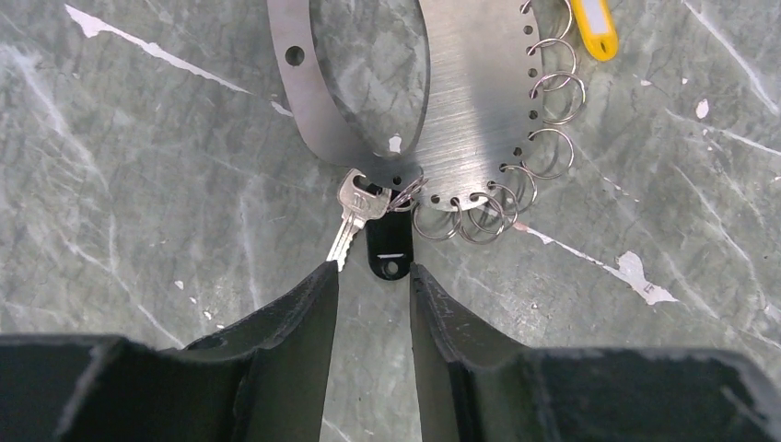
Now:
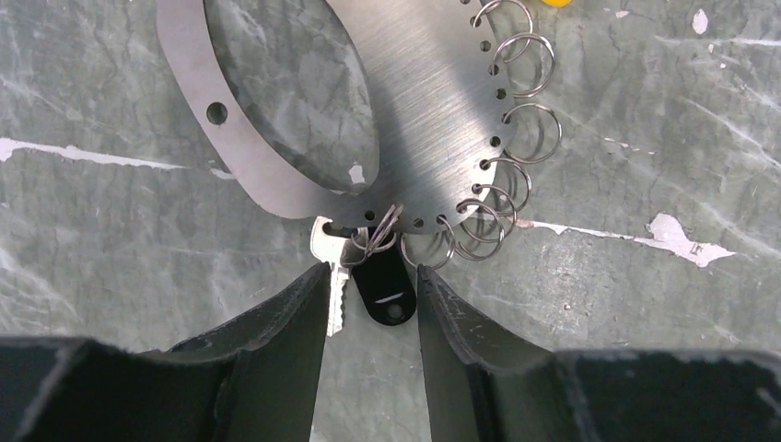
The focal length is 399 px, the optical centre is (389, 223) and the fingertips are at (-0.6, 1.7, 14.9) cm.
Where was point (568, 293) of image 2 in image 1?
[538, 295]
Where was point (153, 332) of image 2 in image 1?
[173, 226]
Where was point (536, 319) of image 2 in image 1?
[506, 310]
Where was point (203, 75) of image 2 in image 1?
[292, 20]
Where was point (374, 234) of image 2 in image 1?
[396, 197]
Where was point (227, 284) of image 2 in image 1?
[252, 204]
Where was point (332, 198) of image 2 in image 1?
[369, 156]
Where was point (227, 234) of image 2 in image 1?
[267, 161]
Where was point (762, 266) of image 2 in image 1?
[695, 317]
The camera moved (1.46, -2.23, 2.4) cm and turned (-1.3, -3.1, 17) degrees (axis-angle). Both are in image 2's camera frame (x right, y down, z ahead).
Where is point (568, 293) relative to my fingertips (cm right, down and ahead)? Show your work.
In image 1: (538, 295)
Lens distortion: small
Without the rotation = (538, 295) rotated by (1.3, 3.1, -17) degrees = (576, 237)
Parallax in y = 237 − 293 = -56 px
Pixels from centre = 237 − 223 = 14 px
Depth = (focal length × move down − pixels from centre × move ahead) / parallax = (399 × (-2.23) − 14 × 2.4) / (-56) = (-889.77 − 33.6) / (-56) = -923.37 / (-56) = 16.5 cm
Right of the camera = (x − centre x) × depth / focal length = (568 − 389) × 16.5 / 399 = 7.4 cm
Down from the camera = (y − centre y) × depth / focal length = (293 − 223) × 16.5 / 399 = 2.9 cm
From the fingertips = (right, down, depth) − fingertips = (7.4, 2.9, 16.5) − (-0.6, 1.7, 14.9) = (8.0, 1.2, 1.6) cm
Is that point where the fingertips would close? no
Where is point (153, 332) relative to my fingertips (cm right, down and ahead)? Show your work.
In image 1: (173, 226)
Lens distortion: small
Without the rotation = (173, 226) rotated by (1.3, 3.1, -17) degrees = (209, 275)
Parallax in y = 275 − 332 = -57 px
Pixels from centre = 275 − 223 = 52 px
Depth = (focal length × move down − pixels from centre × move ahead) / parallax = (399 × (-2.23) − 52 × 2.4) / (-57) = (-889.77 − 124.8) / (-57) = -1014.57 / (-57) = 17.8 cm
Right of the camera ≈ -10.6 cm
Down from the camera ≈ 5.0 cm
From the fingertips = (right, down, depth) − fingertips = (-10.6, 5.0, 17.8) − (-0.6, 1.7, 14.9) = (-10.0, 3.3, 2.9) cm
Is that point where the fingertips would close? no
